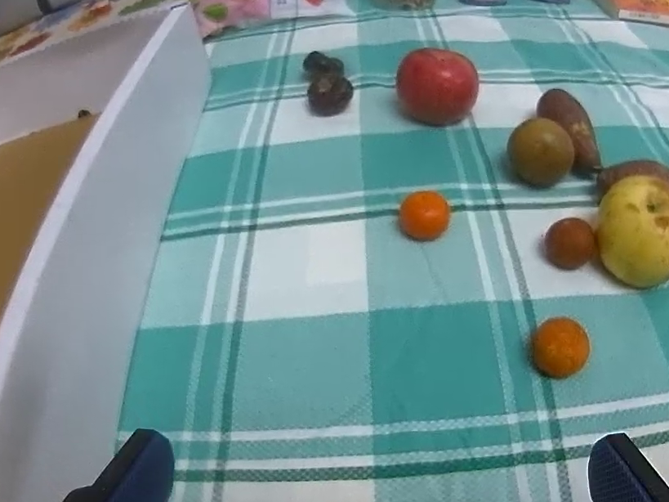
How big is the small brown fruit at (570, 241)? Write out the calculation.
Actual span ≈ 3.1 cm
Edge pixels: (570, 217), (570, 269)
Span in the image = 269 − 217 = 52 px
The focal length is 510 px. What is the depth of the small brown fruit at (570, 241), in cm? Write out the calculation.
Distance = focal length × actual span / span in the image = 510 × 3.1 / 52 = 30.4 cm
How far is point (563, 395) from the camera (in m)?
0.250
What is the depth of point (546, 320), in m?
0.259
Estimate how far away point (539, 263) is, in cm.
30.5
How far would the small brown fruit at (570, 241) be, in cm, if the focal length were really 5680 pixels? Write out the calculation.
Distance = focal length × actual span / span in the image = 5680 × 3.1 / 52 = 338.6 cm
